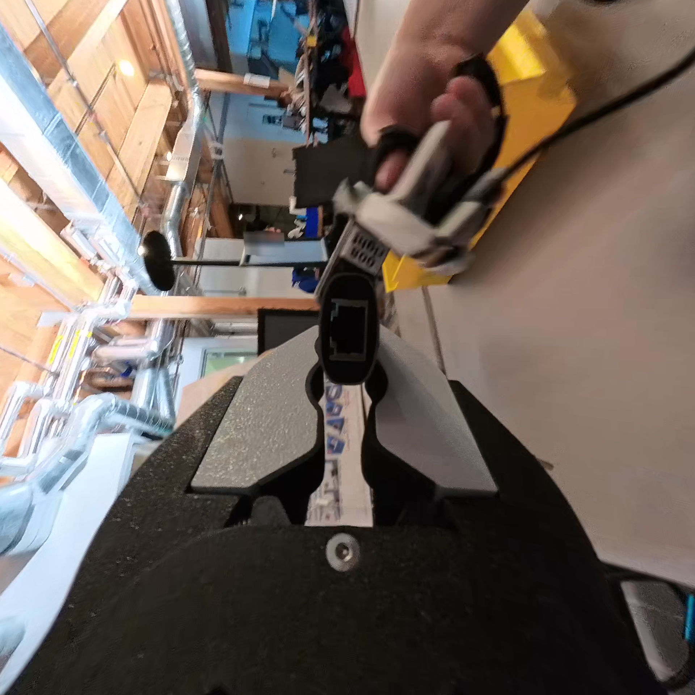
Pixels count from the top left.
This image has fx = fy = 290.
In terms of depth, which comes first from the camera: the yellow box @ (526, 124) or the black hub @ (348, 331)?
the black hub
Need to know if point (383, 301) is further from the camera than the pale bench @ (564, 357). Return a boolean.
true
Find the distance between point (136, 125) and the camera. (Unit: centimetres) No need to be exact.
roughly 432 centimetres
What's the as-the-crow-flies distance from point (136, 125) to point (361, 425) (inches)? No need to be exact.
roughly 238 inches
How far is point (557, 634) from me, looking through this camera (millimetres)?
roughly 41 millimetres
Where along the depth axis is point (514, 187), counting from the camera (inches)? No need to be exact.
roughly 13 inches
